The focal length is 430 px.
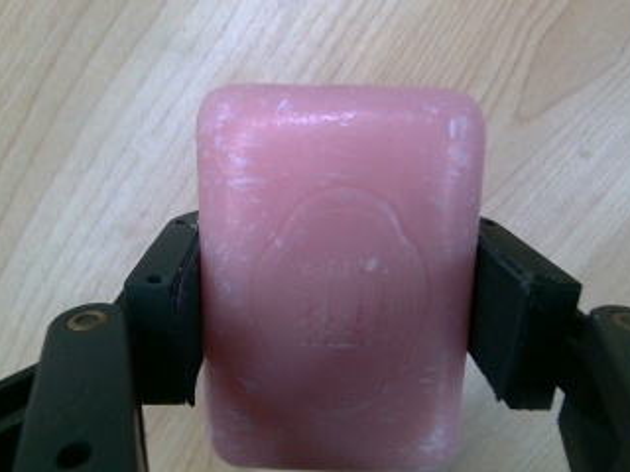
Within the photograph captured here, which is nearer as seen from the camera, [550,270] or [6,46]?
[550,270]

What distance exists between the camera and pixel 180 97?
0.130 m

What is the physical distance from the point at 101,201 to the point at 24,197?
1.00 inches

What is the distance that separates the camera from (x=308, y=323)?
0.244ft

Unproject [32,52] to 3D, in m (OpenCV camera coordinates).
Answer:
(-0.088, -0.057, 0.126)

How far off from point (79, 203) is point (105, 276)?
25 mm

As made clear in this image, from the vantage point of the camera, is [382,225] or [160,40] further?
[160,40]

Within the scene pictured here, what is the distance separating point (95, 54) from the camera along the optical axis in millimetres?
127

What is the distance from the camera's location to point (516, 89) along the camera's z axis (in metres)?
0.134

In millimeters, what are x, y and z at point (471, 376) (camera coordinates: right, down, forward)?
(53, 48, 148)

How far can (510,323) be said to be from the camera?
0.241ft

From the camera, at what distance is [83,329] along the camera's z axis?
65 mm

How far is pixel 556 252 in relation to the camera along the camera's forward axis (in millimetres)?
142

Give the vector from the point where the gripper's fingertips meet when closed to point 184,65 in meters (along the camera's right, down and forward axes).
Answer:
(-0.042, -0.054, 0.016)

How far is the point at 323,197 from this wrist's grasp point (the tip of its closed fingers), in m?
0.043

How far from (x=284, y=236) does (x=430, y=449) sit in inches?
1.92

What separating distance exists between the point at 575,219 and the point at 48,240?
171 mm

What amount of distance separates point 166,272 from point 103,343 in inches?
0.61

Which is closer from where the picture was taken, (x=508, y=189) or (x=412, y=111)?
(x=412, y=111)

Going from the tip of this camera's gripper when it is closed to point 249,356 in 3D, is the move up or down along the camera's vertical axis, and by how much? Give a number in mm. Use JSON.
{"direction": "down", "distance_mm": 20}

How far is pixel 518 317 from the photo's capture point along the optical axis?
7.2 centimetres

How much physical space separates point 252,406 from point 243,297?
0.071 ft

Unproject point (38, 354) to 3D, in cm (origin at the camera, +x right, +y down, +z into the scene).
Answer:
(-9.6, 4.1, 14.1)

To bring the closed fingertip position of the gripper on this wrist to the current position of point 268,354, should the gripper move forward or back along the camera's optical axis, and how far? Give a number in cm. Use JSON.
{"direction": "back", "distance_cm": 3.6}

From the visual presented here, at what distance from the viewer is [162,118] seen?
131 millimetres
